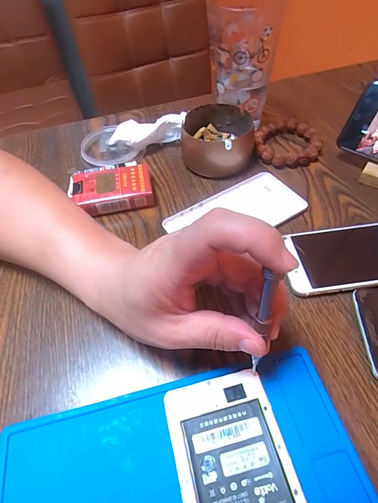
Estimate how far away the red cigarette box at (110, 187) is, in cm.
34.3
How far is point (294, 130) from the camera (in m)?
0.373
